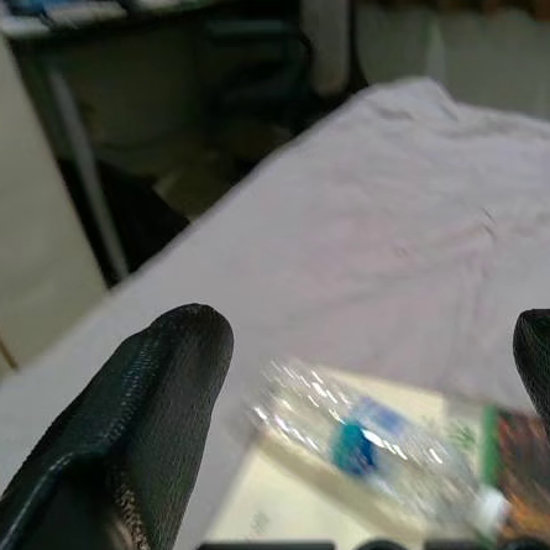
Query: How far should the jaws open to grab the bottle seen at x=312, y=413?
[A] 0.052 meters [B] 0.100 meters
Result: A
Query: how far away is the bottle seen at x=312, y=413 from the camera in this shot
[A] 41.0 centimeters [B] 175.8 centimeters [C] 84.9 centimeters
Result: A
